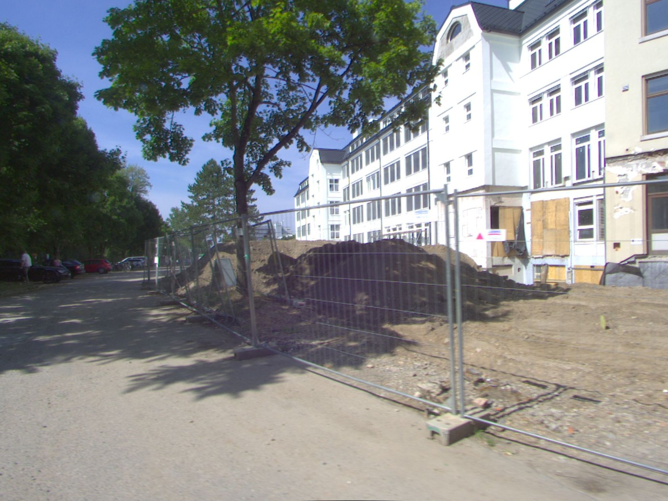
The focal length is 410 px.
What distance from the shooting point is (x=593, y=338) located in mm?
6626

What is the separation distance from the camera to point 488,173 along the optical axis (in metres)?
30.1

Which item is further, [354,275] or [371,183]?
[371,183]

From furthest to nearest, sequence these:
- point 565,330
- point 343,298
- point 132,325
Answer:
1. point 343,298
2. point 132,325
3. point 565,330

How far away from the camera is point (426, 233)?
44594 mm

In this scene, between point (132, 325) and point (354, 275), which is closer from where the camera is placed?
point (132, 325)

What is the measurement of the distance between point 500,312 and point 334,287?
4.70 metres

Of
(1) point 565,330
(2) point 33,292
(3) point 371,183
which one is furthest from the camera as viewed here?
(3) point 371,183

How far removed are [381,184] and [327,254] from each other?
143 feet

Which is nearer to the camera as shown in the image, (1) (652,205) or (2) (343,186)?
(1) (652,205)

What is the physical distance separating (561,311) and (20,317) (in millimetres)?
13127

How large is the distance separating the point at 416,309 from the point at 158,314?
255 inches

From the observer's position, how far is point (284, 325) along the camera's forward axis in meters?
8.41

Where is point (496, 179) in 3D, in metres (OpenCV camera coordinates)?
(12.22, -5.10, 30.45)

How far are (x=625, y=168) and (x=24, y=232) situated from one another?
36366 millimetres

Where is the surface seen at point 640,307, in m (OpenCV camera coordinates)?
(7.56, 1.36, 9.81)

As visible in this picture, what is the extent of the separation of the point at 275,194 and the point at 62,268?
18055 millimetres

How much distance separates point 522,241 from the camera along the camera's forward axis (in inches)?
1210

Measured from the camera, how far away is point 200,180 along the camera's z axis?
7167 cm

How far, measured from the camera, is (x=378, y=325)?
8.46m

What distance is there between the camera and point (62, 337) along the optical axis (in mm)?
7725

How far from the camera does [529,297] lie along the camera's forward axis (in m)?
12.3

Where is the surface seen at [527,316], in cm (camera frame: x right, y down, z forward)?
(456, 149, 946)
